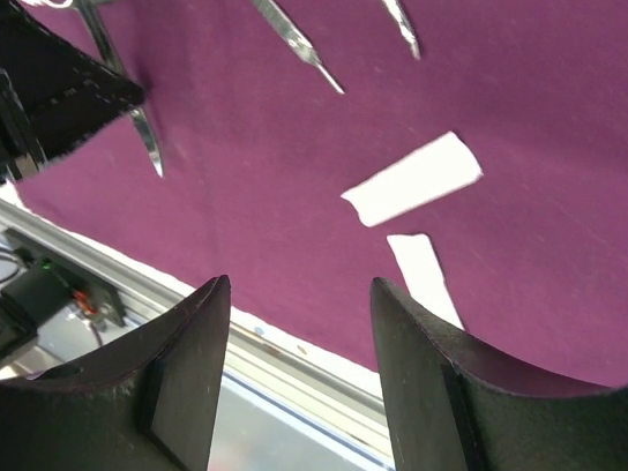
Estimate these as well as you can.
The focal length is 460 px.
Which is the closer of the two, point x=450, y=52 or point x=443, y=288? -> Point x=450, y=52
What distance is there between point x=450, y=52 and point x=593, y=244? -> 96 mm
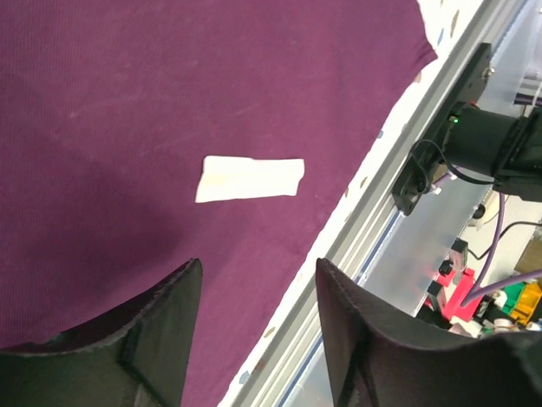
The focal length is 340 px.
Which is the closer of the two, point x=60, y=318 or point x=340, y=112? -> Point x=60, y=318
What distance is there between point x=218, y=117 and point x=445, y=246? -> 667 mm
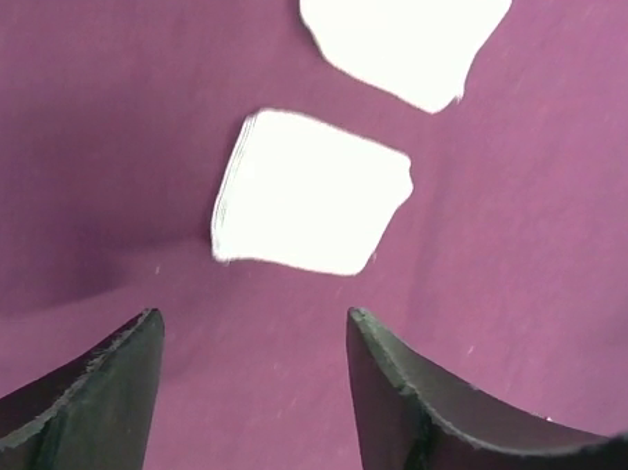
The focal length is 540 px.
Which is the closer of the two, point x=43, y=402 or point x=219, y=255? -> Point x=43, y=402
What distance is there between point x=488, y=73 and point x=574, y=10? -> 44 mm
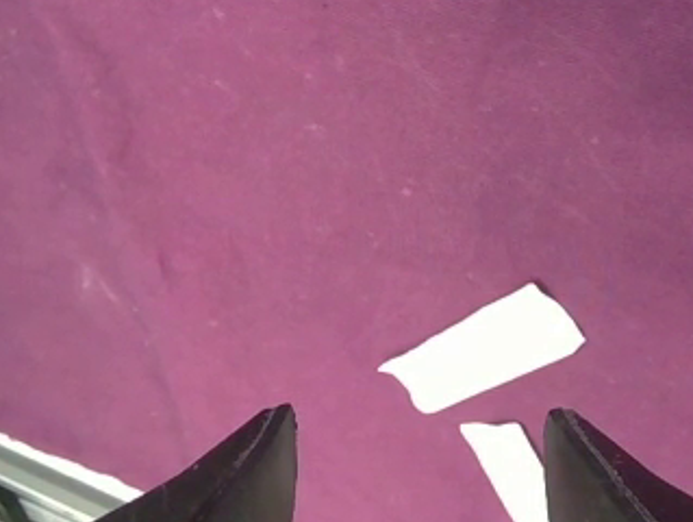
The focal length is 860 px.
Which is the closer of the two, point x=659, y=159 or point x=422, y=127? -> Point x=659, y=159
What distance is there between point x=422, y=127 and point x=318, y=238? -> 57 mm
